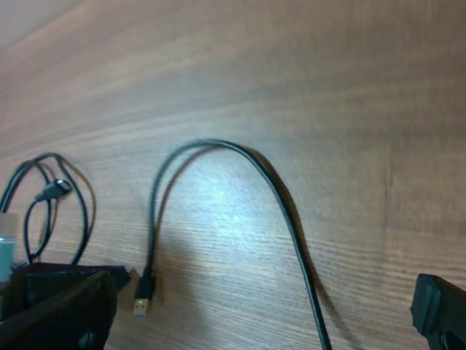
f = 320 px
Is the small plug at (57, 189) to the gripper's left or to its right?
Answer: left
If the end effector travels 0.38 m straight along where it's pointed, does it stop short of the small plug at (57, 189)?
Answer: no
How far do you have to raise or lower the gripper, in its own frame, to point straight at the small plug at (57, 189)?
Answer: down: 0.109 m
